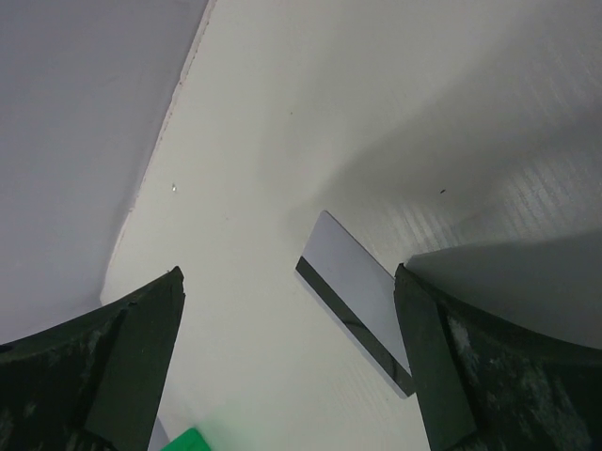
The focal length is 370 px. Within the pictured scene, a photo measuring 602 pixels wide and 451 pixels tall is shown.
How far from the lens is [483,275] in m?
0.125

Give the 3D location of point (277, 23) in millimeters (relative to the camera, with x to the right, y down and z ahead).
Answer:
(-11, -85, 153)

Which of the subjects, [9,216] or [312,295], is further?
[9,216]

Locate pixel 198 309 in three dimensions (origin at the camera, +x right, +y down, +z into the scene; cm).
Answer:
(-10.2, 8.0, 35.7)

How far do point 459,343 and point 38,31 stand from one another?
0.198 meters

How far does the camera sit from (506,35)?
0.096 m

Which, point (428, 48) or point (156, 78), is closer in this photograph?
point (428, 48)

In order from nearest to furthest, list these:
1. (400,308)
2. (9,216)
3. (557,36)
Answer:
(557,36), (400,308), (9,216)

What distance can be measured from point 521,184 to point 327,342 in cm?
13.9

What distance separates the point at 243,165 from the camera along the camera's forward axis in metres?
0.209

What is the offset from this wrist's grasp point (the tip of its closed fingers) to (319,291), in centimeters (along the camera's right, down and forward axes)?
(1.5, 1.5, 4.9)

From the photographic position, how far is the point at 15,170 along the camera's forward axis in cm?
24.1

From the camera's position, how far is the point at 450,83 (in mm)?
111

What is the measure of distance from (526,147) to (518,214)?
0.067 ft

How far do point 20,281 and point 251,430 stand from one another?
361 millimetres

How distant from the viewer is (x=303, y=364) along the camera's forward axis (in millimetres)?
240

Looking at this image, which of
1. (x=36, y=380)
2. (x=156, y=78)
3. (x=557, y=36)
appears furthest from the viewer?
(x=156, y=78)

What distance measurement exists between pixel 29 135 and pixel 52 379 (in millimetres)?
202

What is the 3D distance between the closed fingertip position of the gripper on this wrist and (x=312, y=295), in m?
0.058

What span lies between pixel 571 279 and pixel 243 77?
0.159 m

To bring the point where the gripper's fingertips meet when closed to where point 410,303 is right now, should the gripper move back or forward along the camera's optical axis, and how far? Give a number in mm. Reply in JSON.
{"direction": "back", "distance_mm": 21}

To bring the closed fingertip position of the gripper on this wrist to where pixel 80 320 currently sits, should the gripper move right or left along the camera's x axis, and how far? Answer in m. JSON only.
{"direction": "left", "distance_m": 0.052}

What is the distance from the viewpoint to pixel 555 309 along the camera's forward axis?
111mm

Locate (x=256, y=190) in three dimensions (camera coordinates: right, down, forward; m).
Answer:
(-0.027, -0.021, 0.208)

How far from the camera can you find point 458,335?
0.289ft

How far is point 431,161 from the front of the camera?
0.124 meters

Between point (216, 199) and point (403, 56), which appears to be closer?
point (403, 56)
